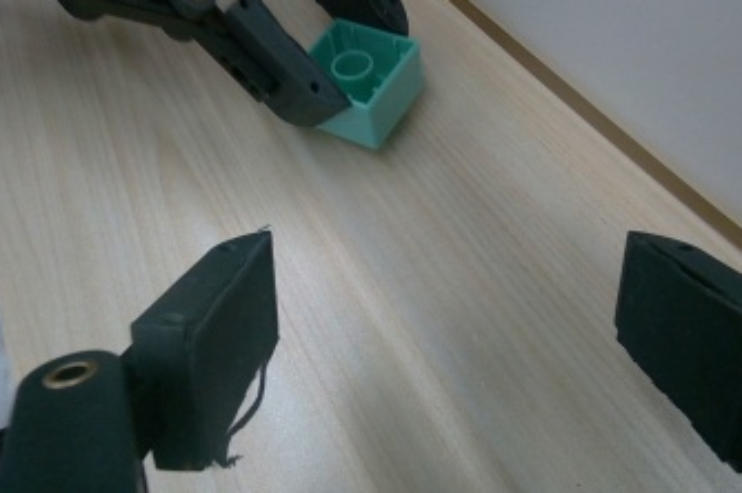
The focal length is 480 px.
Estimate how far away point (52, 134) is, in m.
0.188
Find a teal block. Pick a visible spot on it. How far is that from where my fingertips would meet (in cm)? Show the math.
Where the fingertips would meet: at (441, 254), depth ≈ 11.2 cm
Teal block: at (369, 58), depth ≈ 15.8 cm
Forward = object depth - fingertip depth = 15.8 - 11.2 = 4.6 cm
Right of the fingertips ≈ -2.0 cm
Down from the fingertips ≈ -6.1 cm
Total distance = sqrt(forward^2 + right^2 + down^2) = sqrt(4.6^2 + (-2.0)^2 + (-6.1)^2) = 7.9 cm
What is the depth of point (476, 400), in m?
0.126
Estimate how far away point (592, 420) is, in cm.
12.1
